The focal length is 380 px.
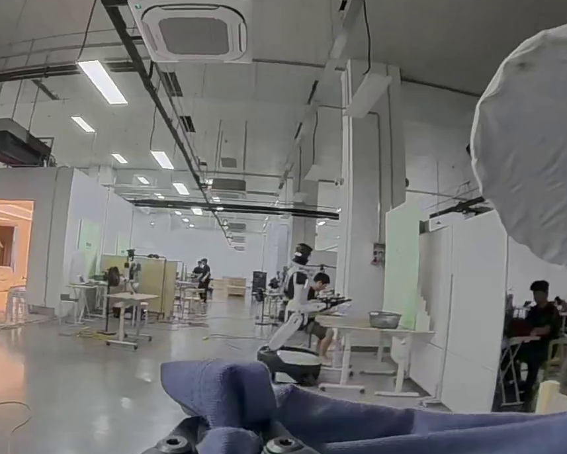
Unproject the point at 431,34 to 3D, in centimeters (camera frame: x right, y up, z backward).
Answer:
(238.1, 301.0, -523.0)

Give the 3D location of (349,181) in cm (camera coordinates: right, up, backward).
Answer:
(110.5, 76.5, -620.8)

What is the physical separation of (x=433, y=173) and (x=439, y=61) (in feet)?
6.580

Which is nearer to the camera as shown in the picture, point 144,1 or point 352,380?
point 144,1

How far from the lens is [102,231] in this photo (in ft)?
22.187

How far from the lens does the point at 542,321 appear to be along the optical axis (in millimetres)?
3551

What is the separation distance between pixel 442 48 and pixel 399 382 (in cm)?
512.1

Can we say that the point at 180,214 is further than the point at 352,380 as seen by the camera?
Yes

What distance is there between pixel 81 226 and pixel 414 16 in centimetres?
667.9

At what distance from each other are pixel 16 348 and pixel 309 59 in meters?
6.461

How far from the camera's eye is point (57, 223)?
5978 millimetres

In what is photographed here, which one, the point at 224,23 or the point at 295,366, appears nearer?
the point at 224,23

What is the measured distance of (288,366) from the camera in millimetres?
3749

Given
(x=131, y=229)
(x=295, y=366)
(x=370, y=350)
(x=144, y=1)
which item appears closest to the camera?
(x=144, y=1)

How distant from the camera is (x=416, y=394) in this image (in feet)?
11.547

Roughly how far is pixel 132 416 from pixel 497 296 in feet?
9.656

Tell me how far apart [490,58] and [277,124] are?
441.8 centimetres

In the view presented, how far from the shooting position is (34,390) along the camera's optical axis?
8.536 feet

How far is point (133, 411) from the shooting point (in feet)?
8.612

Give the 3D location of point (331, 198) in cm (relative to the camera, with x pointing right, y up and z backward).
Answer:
(94.2, 55.6, -740.0)

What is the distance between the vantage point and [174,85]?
23.616ft

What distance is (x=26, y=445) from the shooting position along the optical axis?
1672 millimetres

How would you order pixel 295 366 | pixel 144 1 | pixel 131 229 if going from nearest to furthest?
pixel 144 1 → pixel 295 366 → pixel 131 229
